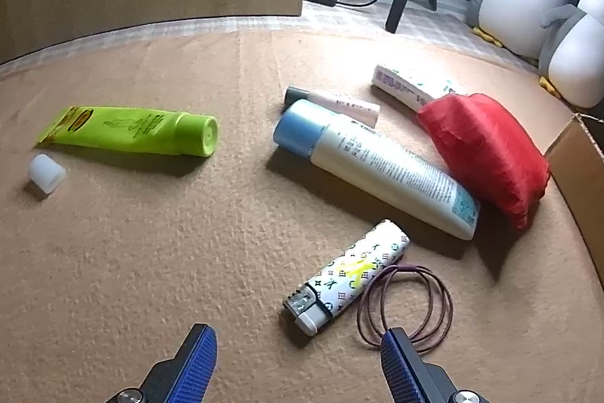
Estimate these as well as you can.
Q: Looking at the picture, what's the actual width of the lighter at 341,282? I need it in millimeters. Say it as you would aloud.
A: twenty-two millimetres
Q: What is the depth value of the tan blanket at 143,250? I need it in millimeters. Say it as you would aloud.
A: one hundred seventy-eight millimetres
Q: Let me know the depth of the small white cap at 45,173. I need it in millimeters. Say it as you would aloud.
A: one hundred eighty-two millimetres
